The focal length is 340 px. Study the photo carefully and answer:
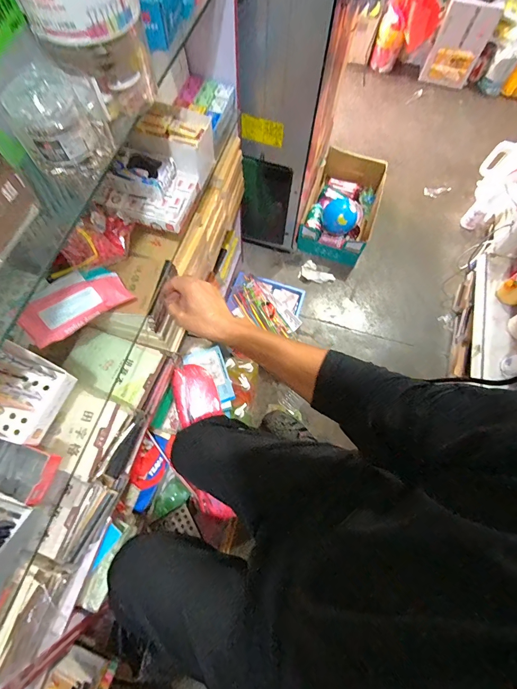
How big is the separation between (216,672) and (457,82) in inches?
109.95

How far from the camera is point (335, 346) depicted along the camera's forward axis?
130.6 centimetres

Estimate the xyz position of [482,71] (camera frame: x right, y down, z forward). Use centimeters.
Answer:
(128.6, -156.9, 193.3)

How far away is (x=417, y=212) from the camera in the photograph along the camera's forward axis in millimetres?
1543

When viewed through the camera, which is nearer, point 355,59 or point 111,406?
point 111,406

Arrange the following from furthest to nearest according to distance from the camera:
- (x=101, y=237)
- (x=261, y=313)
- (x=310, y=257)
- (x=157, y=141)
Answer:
(x=310, y=257)
(x=261, y=313)
(x=157, y=141)
(x=101, y=237)

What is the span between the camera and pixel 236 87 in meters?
0.785

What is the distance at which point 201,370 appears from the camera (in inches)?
41.53

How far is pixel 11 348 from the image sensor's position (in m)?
0.497

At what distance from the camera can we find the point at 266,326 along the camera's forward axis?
46.78 inches

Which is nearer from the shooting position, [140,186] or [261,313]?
[140,186]

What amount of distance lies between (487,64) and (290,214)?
1.783 m

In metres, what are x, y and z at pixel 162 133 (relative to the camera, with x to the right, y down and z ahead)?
(-0.193, -0.424, 0.676)

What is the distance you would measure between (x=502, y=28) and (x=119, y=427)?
269.3 cm

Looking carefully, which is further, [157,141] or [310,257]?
[310,257]

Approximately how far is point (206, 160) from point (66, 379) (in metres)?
0.523

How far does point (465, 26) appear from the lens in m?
1.814

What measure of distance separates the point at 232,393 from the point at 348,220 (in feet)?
2.703

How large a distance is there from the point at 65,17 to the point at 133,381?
56.4cm

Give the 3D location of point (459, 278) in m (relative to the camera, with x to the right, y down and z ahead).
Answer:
(0.854, -0.282, 1.431)

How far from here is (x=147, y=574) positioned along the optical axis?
60.0 centimetres

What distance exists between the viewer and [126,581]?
619 mm

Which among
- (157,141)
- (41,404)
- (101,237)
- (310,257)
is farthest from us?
(310,257)
